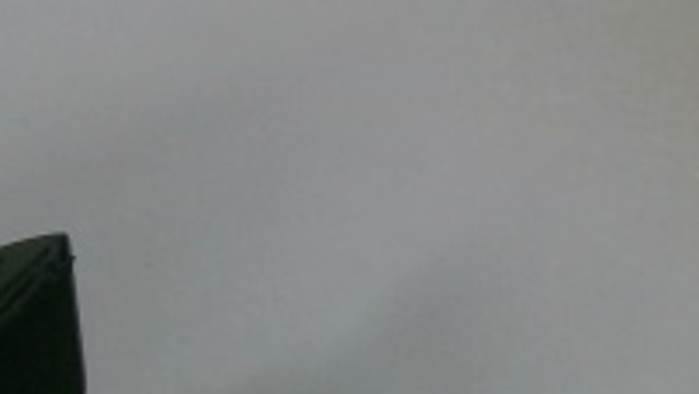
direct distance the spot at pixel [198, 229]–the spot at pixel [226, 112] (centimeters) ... 3.6
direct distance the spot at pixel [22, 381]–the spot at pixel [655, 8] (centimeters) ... 21.7
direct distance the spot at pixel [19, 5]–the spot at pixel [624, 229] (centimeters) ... 16.3
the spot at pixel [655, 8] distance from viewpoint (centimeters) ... 23.5
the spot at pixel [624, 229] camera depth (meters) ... 0.178
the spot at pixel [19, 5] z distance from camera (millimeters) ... 195
